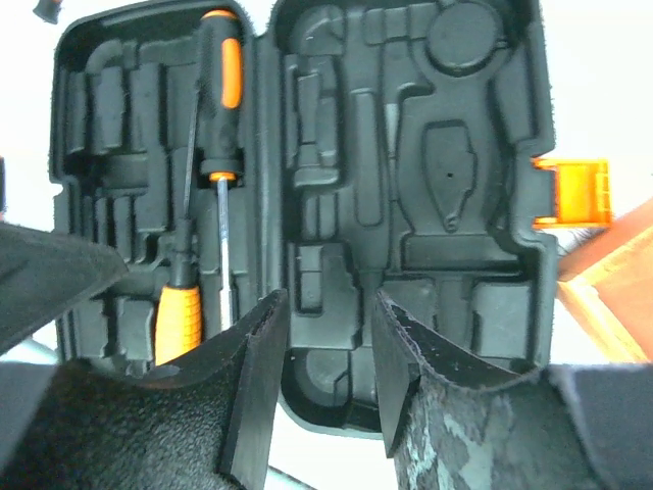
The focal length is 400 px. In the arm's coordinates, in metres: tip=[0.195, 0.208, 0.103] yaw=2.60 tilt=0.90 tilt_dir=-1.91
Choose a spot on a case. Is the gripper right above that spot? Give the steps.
Case: pixel (395, 125)
Spot straight below the gripper: (362, 283)
Gap right in the picture ≈ 0.016 m
Gap up in the picture ≈ 0.088 m
Picture right, in the arm's axes = (cos(yaw), sin(yaw)) = (cos(2.60), sin(2.60)) = (-0.857, 0.516)
Picture up, in the arm's axes = (-sin(yaw), cos(yaw)) = (-0.516, -0.857)
Move = gap right × picture right + gap up × picture up = 0.016 × (-0.857, 0.516) + 0.088 × (-0.516, -0.857) = (-0.059, -0.067) m
New position = tip + move = (0.195, 0.208) + (-0.059, -0.067) = (0.136, 0.141) m
Distance to move = √((-0.059)² + (-0.067)²) = 0.089 m
Lined up (within 0.02 m)? 0.089 ≥ 0.02, so no
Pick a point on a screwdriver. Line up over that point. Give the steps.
Screwdriver: pixel (220, 76)
Spot straight below the gripper: (362, 283)
Gap right in the picture ≈ -0.080 m
Gap up in the picture ≈ 0.117 m
Picture right, in the arm's axes = (cos(yaw), sin(yaw)) = (cos(2.60), sin(2.60)) = (-0.857, 0.516)
Picture up, in the arm's axes = (-sin(yaw), cos(yaw)) = (-0.516, -0.857)
Move = gap right × picture right + gap up × picture up = -0.080 × (-0.857, 0.516) + 0.117 × (-0.516, -0.857) = (0.008, -0.142) m
New position = tip + move = (0.195, 0.208) + (0.008, -0.142) = (0.203, 0.066) m
Distance to move = √(0.008² + (-0.142)²) = 0.142 m
Lined up before the move (within 0.02 m)? 0.142 ≥ 0.02, so no
